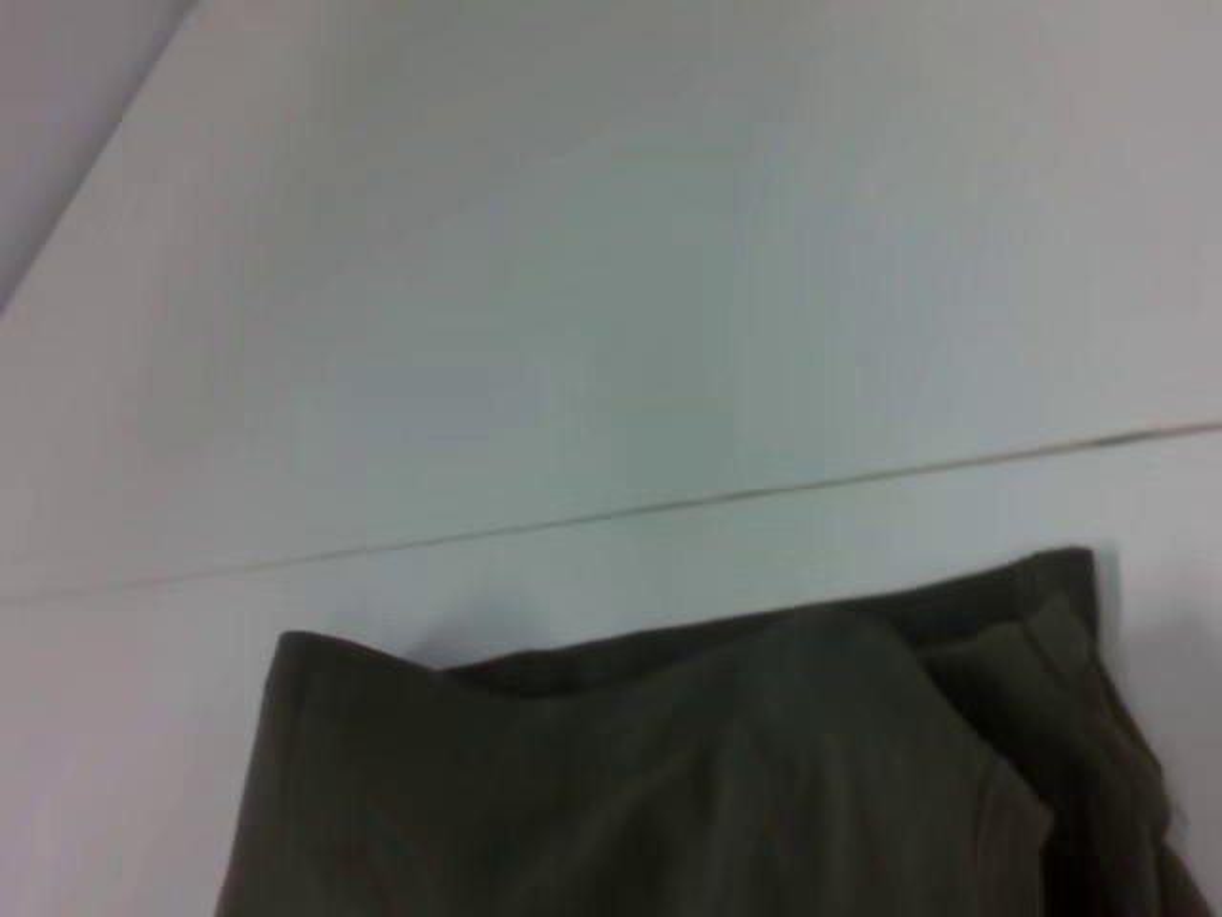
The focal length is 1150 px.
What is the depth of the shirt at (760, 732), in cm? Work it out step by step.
Real span ≈ 22.4 cm
Edge pixels: (256, 732), (1138, 732)
Span in pixels = 1138 − 256 = 882 px
Distance from the camera = focal length × real span / span in pixels = 1150 × 22.4 / 882 = 29.2 cm
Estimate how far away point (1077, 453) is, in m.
0.309
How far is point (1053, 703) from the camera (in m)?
0.242
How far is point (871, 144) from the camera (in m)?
0.428
